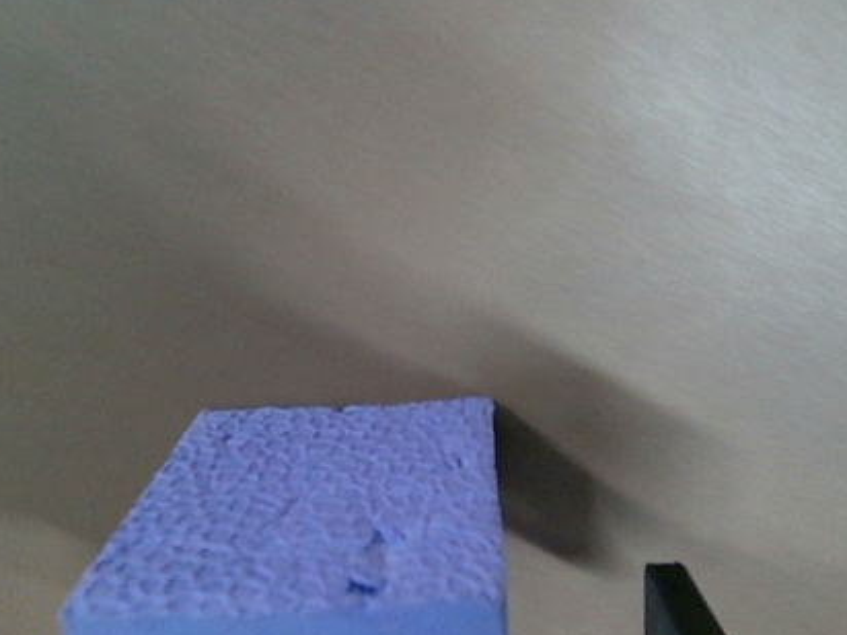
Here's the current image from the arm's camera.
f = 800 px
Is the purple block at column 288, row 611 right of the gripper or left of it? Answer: Left.
